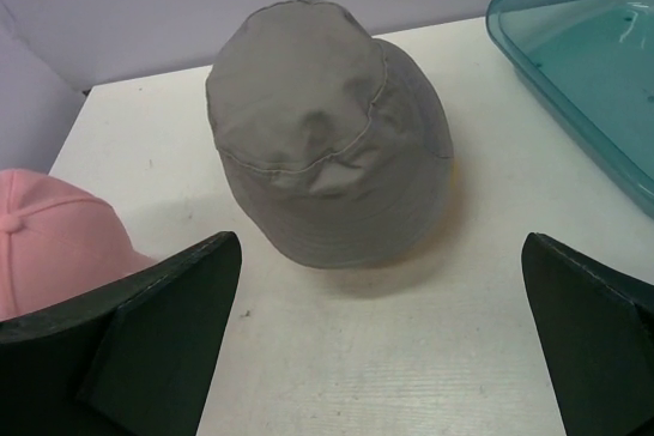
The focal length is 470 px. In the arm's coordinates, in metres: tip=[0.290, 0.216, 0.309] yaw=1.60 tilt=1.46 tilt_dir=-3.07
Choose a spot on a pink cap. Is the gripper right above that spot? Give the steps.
Pink cap: pixel (65, 243)
Spot straight below the gripper: (487, 393)
Gap right in the picture ≈ -0.287 m
Gap up in the picture ≈ 0.087 m
Picture right, in the arm's axes = (cos(yaw), sin(yaw)) = (cos(1.60), sin(1.60)) = (-0.029, 1.000)
Picture up, in the arm's axes = (-sin(yaw), cos(yaw)) = (-1.000, -0.029)
Move = gap right × picture right + gap up × picture up = -0.287 × (-0.029, 1.000) + 0.087 × (-1.000, -0.029) = (-0.079, -0.290) m
Target = tip + move = (0.290, 0.216) + (-0.079, -0.290) = (0.211, -0.074) m
Distance to move = √((-0.079)² + (-0.290)²) = 0.301 m
Lined up (within 0.02 m)? 0.301 ≥ 0.02, so no
